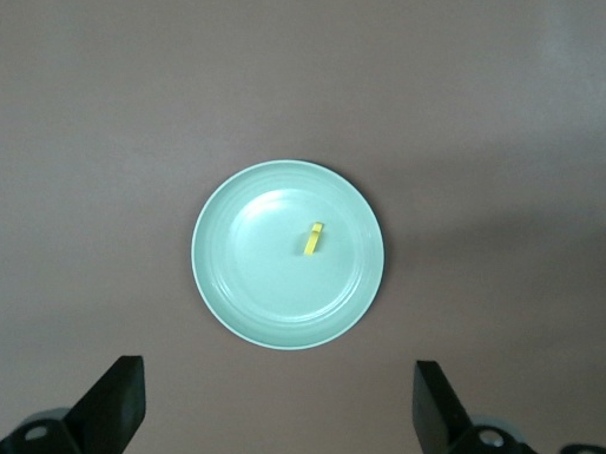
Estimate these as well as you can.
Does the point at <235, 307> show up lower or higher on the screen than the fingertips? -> Higher.
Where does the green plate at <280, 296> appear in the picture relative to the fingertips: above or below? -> Above.
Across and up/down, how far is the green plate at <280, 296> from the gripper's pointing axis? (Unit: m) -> 0.022 meters to the left / 0.060 meters down.
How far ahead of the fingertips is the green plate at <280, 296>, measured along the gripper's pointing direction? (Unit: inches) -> 12.9 inches.
